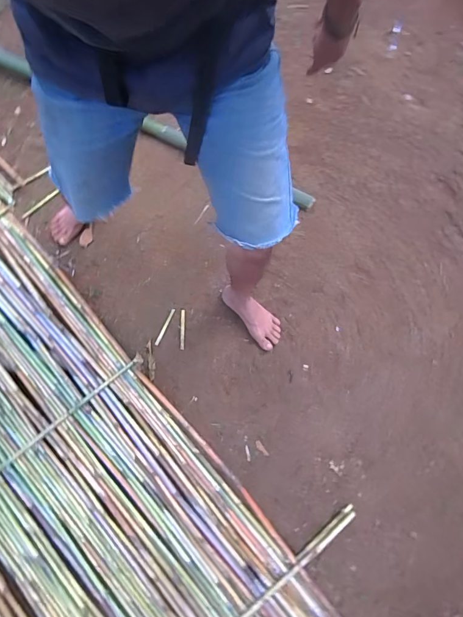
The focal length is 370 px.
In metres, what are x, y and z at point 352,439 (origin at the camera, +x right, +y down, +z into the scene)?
(0.343, 0.381, 1.113)

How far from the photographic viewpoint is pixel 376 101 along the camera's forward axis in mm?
1410

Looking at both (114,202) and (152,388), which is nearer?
(114,202)

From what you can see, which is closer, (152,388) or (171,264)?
(152,388)

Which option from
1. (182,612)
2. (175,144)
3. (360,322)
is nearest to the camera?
(182,612)

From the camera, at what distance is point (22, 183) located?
49.25 inches

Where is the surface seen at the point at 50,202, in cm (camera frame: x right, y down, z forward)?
(-66.4, -38.8, 126.8)

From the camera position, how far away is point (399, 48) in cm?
150.1

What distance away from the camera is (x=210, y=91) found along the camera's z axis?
50.3cm

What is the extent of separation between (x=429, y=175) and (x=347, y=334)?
660 mm

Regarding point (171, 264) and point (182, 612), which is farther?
point (171, 264)

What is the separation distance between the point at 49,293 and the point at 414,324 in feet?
3.727

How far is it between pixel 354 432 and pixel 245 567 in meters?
0.473

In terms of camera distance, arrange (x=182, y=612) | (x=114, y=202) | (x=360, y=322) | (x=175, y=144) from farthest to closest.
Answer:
(x=175, y=144) > (x=360, y=322) > (x=182, y=612) > (x=114, y=202)

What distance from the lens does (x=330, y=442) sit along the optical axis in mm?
1107

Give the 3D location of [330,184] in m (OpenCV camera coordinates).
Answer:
(0.338, -0.439, 1.338)

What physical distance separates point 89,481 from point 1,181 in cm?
106.6

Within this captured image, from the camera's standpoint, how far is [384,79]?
1459 mm

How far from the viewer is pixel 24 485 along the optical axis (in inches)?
37.56

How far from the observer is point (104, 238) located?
4.076 ft

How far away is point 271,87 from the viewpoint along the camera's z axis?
1.857ft

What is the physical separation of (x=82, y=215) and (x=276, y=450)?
0.824 meters

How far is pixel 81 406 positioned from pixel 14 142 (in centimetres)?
103.6
